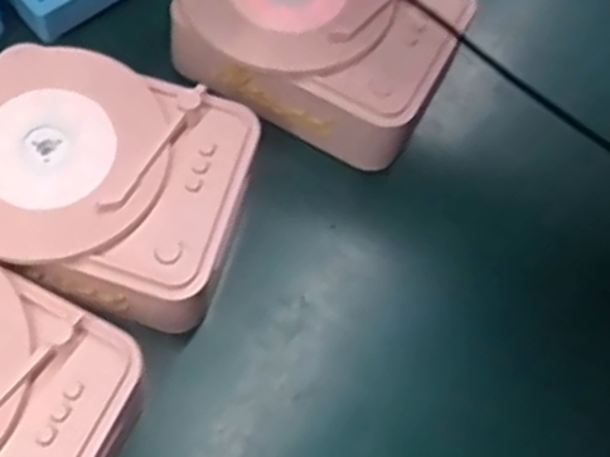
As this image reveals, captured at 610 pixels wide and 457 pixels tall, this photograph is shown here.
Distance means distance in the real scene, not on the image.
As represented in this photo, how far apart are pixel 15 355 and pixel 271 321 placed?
11.7cm

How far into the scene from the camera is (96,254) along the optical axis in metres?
0.329

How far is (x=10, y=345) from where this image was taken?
30.7 cm

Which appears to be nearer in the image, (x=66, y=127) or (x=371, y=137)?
(x=66, y=127)

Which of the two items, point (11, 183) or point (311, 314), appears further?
point (311, 314)

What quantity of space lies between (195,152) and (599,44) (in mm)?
198

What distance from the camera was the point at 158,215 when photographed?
341 millimetres

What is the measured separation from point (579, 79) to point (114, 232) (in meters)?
0.232

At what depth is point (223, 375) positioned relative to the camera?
36.3cm

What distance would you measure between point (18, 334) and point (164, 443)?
80mm

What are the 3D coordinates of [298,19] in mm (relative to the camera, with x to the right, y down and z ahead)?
(-4, -97, 386)

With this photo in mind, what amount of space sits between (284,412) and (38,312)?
10.9 centimetres

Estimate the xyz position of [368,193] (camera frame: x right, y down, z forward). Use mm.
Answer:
(29, -18, 415)

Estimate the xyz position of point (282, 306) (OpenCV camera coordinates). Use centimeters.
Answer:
(-1.1, 3.4, 38.2)

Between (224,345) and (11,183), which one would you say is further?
(224,345)

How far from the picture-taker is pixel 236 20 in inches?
14.96

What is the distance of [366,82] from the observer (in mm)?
378

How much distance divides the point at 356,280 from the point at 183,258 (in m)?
0.089

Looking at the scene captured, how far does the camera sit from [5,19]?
0.418 metres

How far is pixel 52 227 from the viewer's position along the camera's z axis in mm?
328

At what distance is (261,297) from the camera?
384 mm
